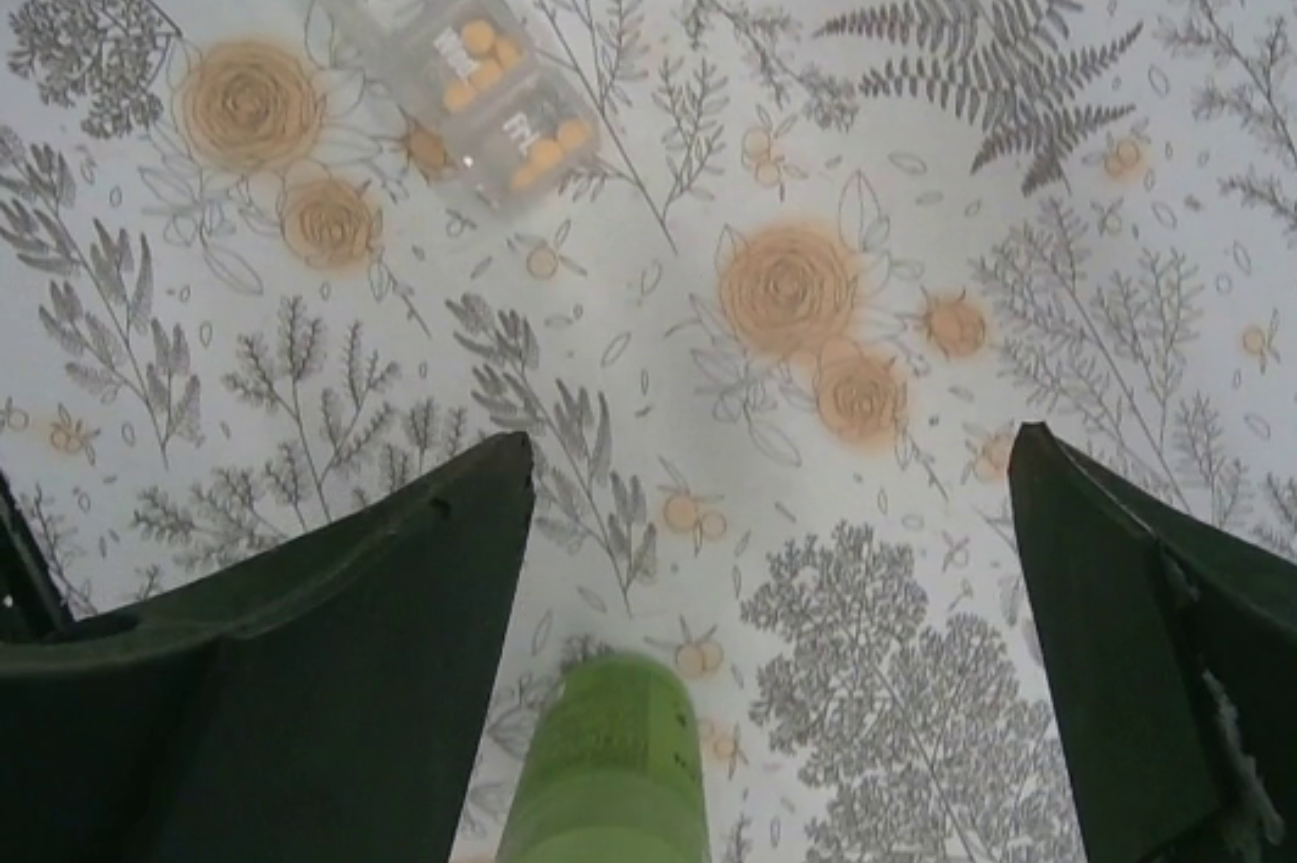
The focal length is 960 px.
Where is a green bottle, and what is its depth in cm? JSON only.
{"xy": [610, 830], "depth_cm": 20.1}
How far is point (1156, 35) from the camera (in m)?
0.322
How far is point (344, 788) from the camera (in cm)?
8.6
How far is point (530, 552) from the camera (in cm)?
29.6
